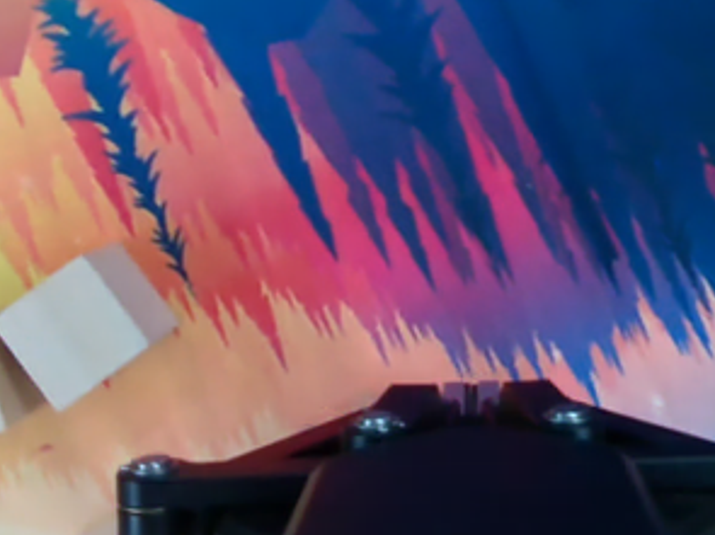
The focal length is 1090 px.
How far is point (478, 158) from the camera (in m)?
0.316
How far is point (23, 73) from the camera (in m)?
0.317
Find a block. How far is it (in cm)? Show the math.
Location: (90, 320)
Opposite edges: (25, 366), (146, 278)
Size in the image = √((146 - 25)² + (366 - 278)²) = 150 px
True size ≈ 3.8 cm
Depth = focal length · true size / size in the image = 1090 · 3.8 / 150 = 27.6 cm
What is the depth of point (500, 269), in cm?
31.7
